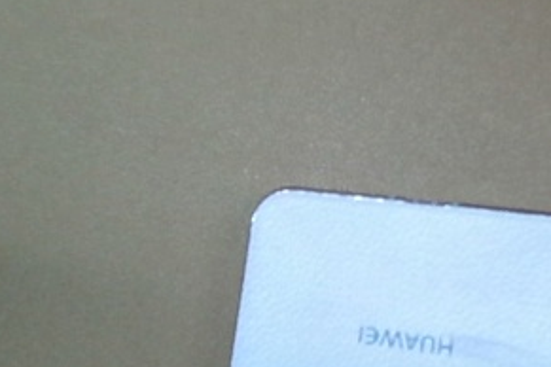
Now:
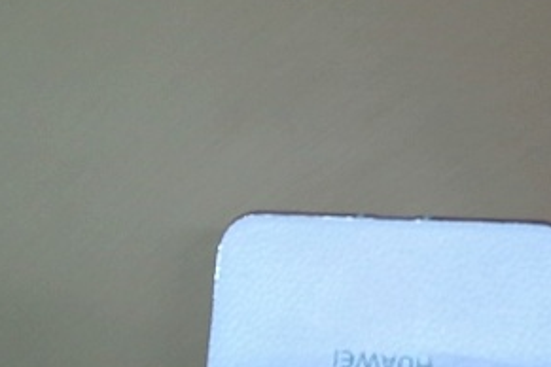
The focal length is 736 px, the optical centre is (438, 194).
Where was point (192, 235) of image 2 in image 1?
[429, 92]
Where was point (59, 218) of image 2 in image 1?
[289, 66]
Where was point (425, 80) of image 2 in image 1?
out of view
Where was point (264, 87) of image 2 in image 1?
out of view
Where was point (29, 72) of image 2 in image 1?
out of view
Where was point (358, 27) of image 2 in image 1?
out of view
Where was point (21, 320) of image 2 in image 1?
[246, 166]
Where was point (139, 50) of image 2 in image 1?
out of view
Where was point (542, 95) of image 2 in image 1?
out of view
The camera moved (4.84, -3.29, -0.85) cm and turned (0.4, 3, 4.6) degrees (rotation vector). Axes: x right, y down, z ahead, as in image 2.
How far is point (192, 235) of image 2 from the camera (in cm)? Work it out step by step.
Same point in image 1: (429, 92)
Lens distortion: small
With the camera's turn undone = (429, 92) rotated by (-0.4, -3, -4.6) degrees = (382, 100)
Disparity in x = 382 − 192 = 190 px
Pixels from centre = 382 − 438 = -56 px
Depth = (focal length × move right − pixels from centre × move ahead) ÷ disparity = (736 × 4.84 − (-56) × (-0.85)) ÷ 190 = (3562.24 − 47.6) ÷ 190 = 3514.64 ÷ 190 = 18.5 cm
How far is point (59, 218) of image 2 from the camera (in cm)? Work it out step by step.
Same point in image 1: (289, 66)
Lens distortion: small
With the camera's turn undone = (289, 66) rotated by (-0.4, -3, -4.6) degrees = (239, 84)
Disparity in x = 239 − 59 = 180 px
Pixels from centre = 239 − 438 = -199 px
Depth = (focal length × move right − pixels from centre × move ahead) ÷ disparity = (736 × 4.84 − (-199) × (-0.85)) ÷ 180 = (3562.24 − 169.15) ÷ 180 = 3393.09 ÷ 180 = 18.9 cm
